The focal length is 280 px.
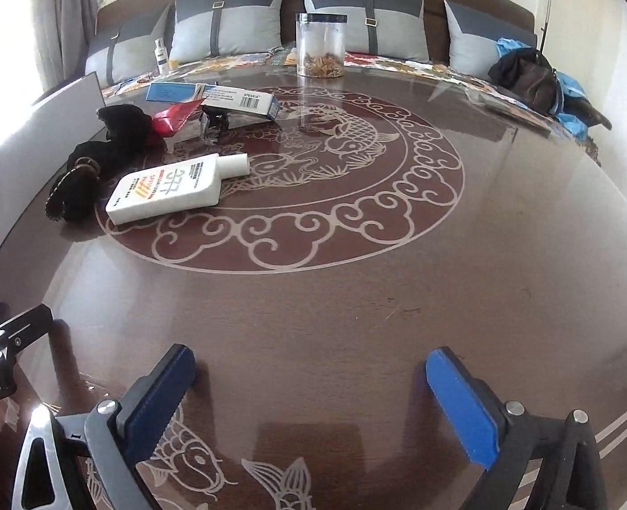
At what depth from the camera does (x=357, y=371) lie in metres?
0.110

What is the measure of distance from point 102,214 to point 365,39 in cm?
120.9

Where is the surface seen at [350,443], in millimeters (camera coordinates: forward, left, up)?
(90, -15, -74)

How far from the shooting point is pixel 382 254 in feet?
0.496

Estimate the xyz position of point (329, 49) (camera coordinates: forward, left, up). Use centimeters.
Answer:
(36.3, -2.7, 33.9)

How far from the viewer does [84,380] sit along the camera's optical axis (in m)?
0.096

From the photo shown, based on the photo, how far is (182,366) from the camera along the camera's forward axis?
0.314ft

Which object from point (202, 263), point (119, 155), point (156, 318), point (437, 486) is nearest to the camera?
point (437, 486)

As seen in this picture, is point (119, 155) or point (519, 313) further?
point (119, 155)

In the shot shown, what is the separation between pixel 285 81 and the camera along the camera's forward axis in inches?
14.67

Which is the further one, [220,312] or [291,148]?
[291,148]

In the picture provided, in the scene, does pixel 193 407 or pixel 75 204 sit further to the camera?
pixel 75 204

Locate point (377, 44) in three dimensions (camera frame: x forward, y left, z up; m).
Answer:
(0.910, -0.278, 0.911)

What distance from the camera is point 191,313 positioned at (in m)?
0.126

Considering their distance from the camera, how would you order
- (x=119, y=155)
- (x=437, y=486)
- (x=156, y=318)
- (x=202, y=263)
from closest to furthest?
(x=437, y=486)
(x=156, y=318)
(x=202, y=263)
(x=119, y=155)

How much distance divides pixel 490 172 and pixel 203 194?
25.2cm

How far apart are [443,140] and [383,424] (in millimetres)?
271

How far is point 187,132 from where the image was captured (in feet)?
0.847

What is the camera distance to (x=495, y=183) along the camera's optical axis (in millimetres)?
208

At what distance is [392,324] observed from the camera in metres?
0.124

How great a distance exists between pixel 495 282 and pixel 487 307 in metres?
0.021

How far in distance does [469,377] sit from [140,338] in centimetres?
14.7

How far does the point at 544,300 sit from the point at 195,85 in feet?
1.121
